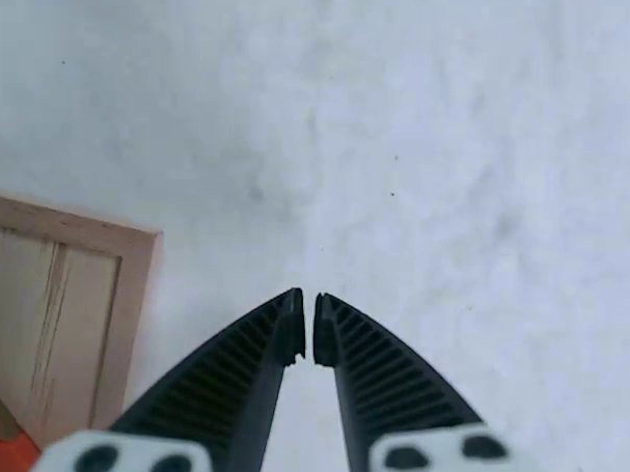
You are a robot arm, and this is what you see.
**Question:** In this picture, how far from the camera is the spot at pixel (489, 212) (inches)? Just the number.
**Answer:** 6.3

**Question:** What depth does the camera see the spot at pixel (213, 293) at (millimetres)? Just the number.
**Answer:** 165

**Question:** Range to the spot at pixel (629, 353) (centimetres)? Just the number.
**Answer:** 16.5

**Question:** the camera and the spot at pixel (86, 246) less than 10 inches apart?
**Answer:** Yes

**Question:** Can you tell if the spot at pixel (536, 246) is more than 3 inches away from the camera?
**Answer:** Yes

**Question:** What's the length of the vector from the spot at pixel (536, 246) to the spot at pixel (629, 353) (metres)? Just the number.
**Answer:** 0.053

